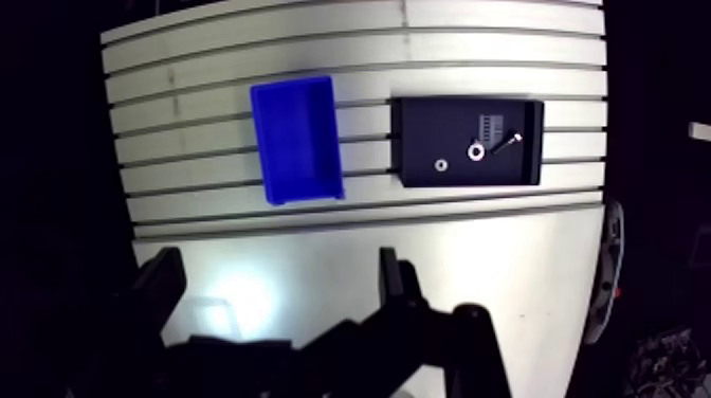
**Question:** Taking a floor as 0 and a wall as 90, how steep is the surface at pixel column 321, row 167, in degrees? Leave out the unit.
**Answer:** 3

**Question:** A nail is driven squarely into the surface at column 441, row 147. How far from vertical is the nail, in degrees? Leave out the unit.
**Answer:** 2

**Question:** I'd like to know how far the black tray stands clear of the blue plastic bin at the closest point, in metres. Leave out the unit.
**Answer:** 0.073

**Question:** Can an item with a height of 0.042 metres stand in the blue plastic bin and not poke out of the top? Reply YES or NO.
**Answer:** YES

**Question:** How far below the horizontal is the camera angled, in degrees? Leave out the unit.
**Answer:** 75

